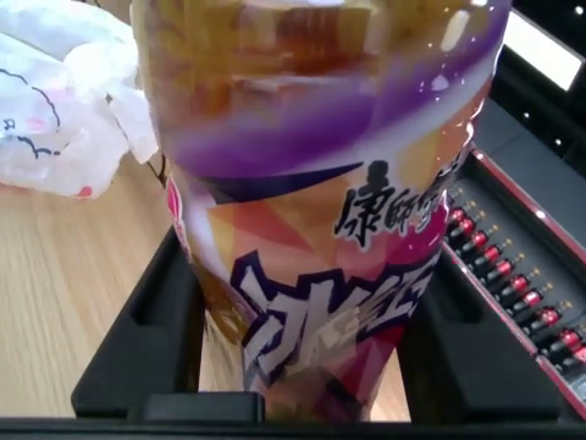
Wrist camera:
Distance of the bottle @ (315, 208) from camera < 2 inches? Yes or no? No
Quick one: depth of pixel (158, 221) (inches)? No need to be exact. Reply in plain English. Its depth is about 18 inches.
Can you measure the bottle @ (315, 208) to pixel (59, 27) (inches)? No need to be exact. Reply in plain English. Just about 18 inches.
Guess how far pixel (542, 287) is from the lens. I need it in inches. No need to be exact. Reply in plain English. 69 inches or so.
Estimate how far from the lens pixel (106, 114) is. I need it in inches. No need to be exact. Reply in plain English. The depth is 13 inches.
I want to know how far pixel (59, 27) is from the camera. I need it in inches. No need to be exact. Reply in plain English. I'd estimate 15 inches.
